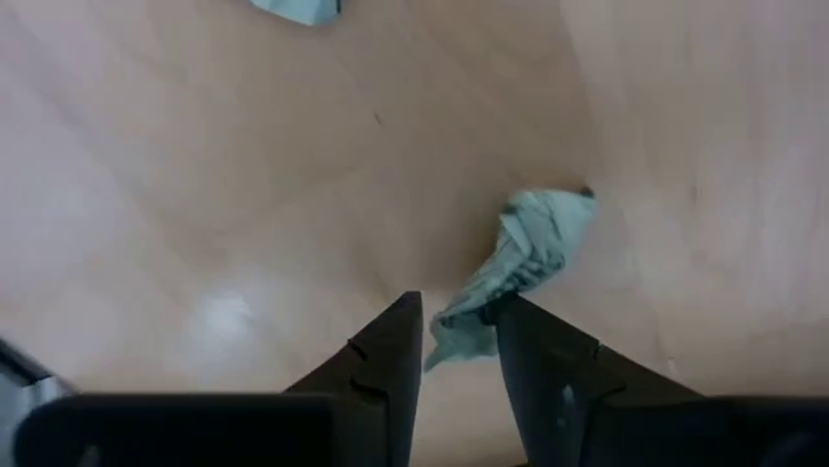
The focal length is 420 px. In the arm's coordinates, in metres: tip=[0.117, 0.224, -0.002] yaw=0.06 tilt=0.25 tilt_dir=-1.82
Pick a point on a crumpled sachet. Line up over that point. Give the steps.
Crumpled sachet: pixel (520, 265)
Where the gripper would land: (457, 307)
Offset right in the image ≈ 0.015 m
Offset up in the image ≈ 0.012 m
Image right, in the arm's axes = (cos(yaw), sin(yaw)) = (cos(0.06), sin(0.06)) = (0.998, 0.060)
Image up, in the arm's axes = (-sin(yaw), cos(yaw)) = (-0.060, 0.998)
Move = offset right * image right + offset up * image up = 0.015 * (0.998, 0.060) + 0.012 * (-0.060, 0.998) = (0.014, 0.013) m
Target = tip + move = (0.117, 0.224) + (0.014, 0.013) = (0.131, 0.237) m
Distance to move = sqrt(0.014^2 + 0.013^2) = 0.019 m
Lined up already (within 0.02 m)? 0.019 < 0.02, so yes
